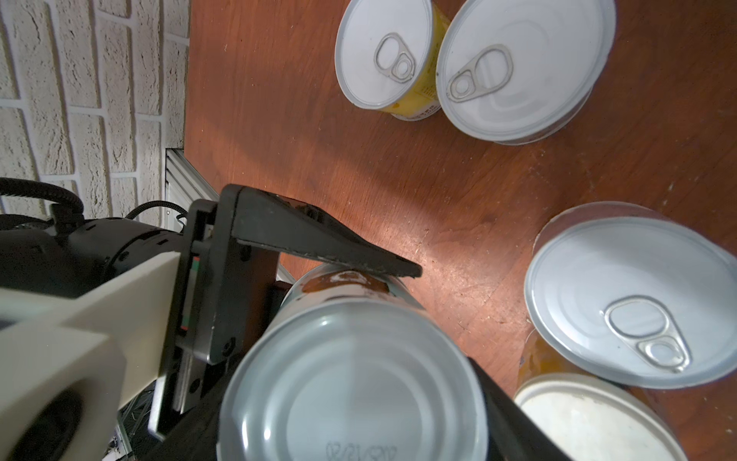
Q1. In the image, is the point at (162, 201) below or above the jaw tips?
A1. The point at (162, 201) appears above the jaw tips in the image.

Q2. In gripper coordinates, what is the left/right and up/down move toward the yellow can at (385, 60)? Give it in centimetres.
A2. To line the gripper up with the yellow can at (385, 60) in its own frame, it should move 2.4 centimetres right and 10.2 centimetres up.

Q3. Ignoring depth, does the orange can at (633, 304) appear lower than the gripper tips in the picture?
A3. No.

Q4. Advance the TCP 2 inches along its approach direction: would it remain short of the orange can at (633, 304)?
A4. No

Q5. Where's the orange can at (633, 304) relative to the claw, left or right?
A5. Relative to the end effector, the orange can at (633, 304) falls on the right.

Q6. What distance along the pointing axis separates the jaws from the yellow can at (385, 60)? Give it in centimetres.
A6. Counting only the direction the gripper points, the yellow can at (385, 60) is ahead of the jaw tips by 13.7 centimetres.

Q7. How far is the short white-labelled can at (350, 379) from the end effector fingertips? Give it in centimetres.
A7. The straight-line distance between the gripper tips and the short white-labelled can at (350, 379) is 3.0 centimetres.

